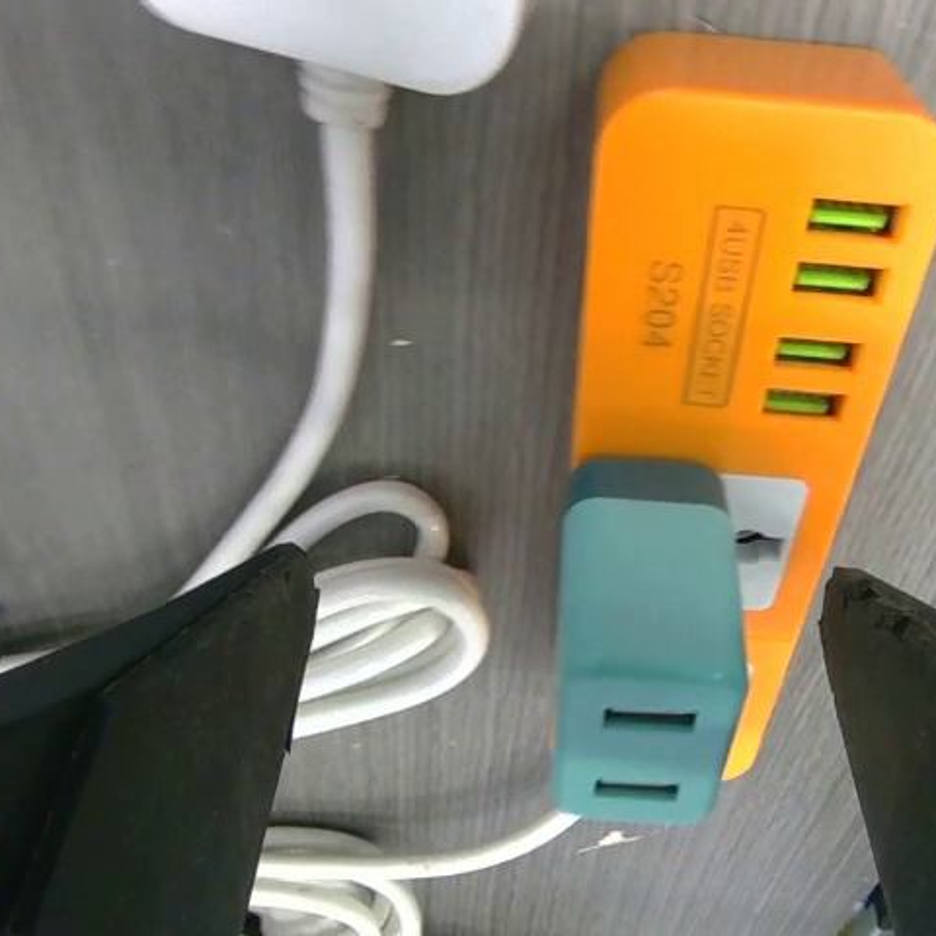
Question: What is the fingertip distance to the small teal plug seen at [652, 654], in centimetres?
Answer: 3.9 centimeters

